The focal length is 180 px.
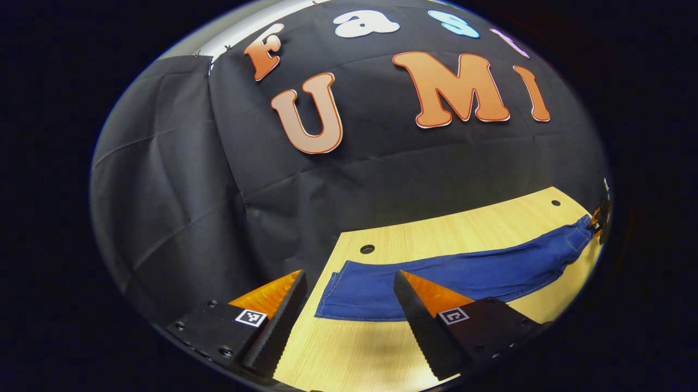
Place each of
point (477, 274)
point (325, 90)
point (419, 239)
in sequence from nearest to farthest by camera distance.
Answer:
point (477, 274) < point (325, 90) < point (419, 239)

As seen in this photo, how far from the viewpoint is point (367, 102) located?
462 mm

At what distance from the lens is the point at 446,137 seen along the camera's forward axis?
1.530ft

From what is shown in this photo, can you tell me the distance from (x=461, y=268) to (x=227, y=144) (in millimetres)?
978

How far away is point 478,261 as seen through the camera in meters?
0.373

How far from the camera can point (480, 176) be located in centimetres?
51.6

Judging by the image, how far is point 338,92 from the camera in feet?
1.506

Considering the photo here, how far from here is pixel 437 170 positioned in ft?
1.790

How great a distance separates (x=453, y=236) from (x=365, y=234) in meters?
0.363

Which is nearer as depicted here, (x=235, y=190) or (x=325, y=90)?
(x=325, y=90)

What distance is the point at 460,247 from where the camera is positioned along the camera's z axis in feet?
1.527

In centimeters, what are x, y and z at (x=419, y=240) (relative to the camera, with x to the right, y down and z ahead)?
(25.7, 17.1, 58.5)

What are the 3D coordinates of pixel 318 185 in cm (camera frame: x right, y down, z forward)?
(-12.2, -6.3, 68.8)

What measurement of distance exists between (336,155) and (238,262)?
609 mm

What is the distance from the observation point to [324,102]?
47.0 centimetres

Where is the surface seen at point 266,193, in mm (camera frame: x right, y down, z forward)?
(-345, -29, 679)

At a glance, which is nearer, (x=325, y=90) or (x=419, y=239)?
(x=325, y=90)

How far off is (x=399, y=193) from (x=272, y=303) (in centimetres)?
60.6

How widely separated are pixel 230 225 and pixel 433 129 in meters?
0.825

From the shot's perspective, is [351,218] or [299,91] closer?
[299,91]

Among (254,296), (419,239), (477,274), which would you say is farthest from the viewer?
(419,239)

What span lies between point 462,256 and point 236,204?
2.797 ft

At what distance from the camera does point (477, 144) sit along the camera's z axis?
449 millimetres
